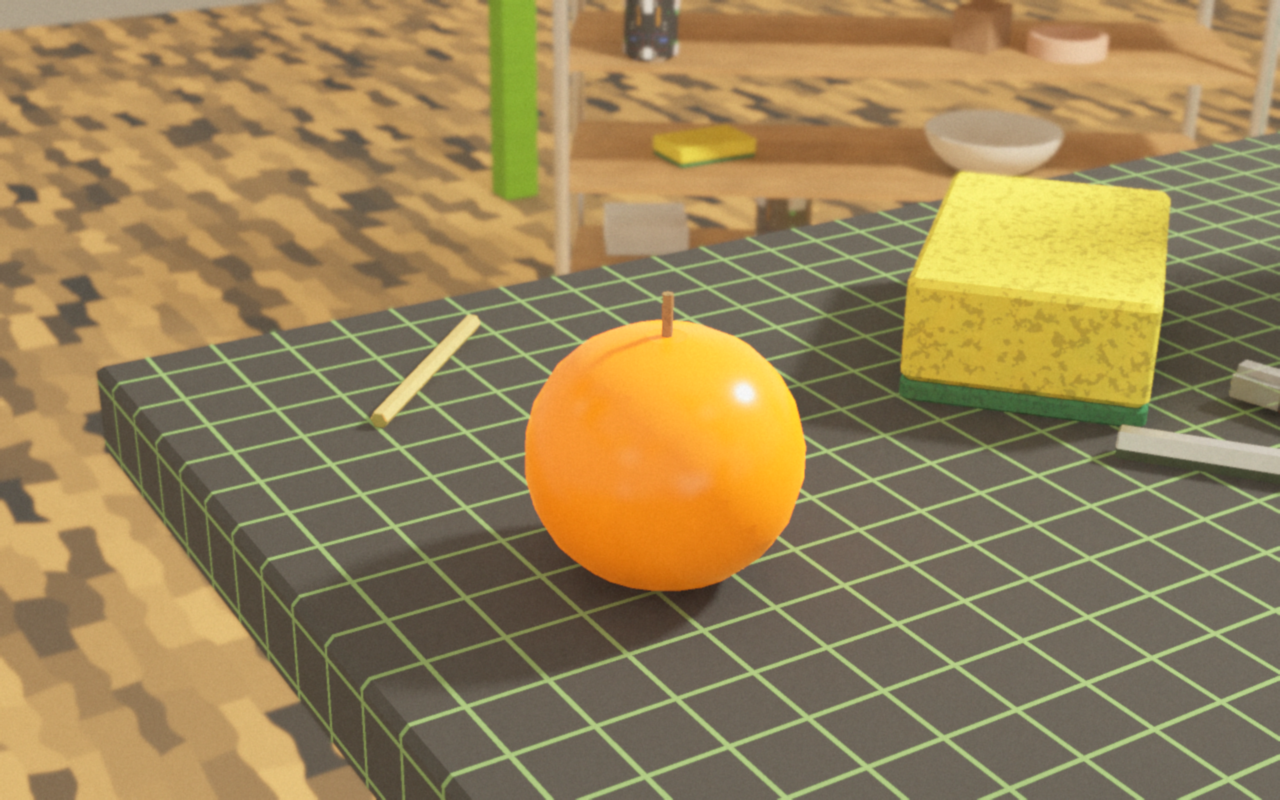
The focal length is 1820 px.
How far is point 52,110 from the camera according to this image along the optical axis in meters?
4.021

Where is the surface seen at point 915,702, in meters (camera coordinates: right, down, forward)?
(0.058, 0.064, 0.384)

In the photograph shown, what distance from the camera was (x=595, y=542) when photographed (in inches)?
15.81

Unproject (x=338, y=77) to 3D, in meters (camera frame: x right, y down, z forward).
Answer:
(-0.716, -0.766, 4.313)

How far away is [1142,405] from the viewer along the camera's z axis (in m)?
0.509

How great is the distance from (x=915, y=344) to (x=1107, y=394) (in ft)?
0.180

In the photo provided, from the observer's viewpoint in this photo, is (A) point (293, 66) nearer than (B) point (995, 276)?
No

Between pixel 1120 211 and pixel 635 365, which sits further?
pixel 1120 211

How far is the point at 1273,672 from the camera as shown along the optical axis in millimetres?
397

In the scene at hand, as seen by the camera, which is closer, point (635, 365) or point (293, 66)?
point (635, 365)

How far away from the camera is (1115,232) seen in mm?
548

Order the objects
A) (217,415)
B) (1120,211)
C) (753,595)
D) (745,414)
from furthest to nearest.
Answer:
(1120,211)
(217,415)
(753,595)
(745,414)

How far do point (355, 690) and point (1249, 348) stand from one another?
1.026 ft

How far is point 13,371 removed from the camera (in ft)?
8.945

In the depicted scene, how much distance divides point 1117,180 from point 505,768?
1.464 feet

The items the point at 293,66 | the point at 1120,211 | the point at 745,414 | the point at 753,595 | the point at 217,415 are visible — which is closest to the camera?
the point at 745,414

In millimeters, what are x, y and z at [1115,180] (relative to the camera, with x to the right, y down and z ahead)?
(188, -87, 718)

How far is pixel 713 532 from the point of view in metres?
0.396

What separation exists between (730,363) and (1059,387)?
14.3cm

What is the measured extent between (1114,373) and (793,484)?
137 mm

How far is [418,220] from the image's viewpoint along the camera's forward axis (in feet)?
11.087

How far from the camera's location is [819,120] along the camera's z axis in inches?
158.67

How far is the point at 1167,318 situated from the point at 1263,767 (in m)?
0.246
